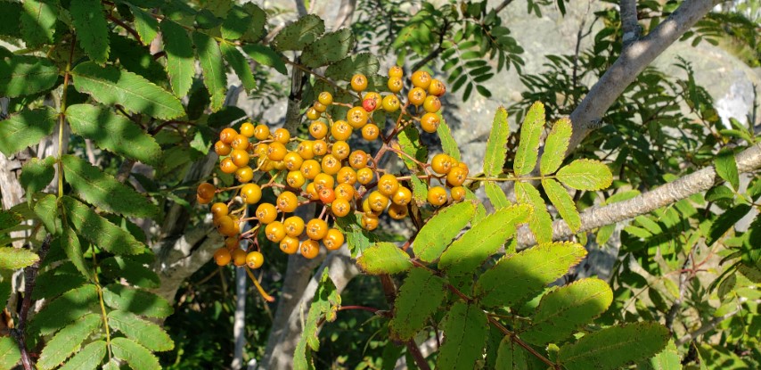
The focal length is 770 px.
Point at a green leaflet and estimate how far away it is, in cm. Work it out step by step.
Position in the image: (126, 91)
Edge pixels: (71, 71), (184, 112)
Span in pixels = √((184 − 71)² + (112 − 71)²) = 120 px
Actual span ≈ 5.4 cm
Depth = focal length × actual span ÷ span in pixels = 770 × 5.4 ÷ 120 = 34.6 cm
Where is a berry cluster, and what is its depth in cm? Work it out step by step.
Position in the image: (325, 171)
Edge pixels: (213, 219), (437, 123)
Span in pixels = √((437 − 213)² + (219 − 123)²) = 244 px
Actual span ≈ 10.6 cm
Depth = focal length × actual span ÷ span in pixels = 770 × 10.6 ÷ 244 = 33.5 cm
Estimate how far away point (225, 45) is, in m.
0.373
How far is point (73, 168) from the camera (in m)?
0.337
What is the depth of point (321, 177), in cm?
31.5
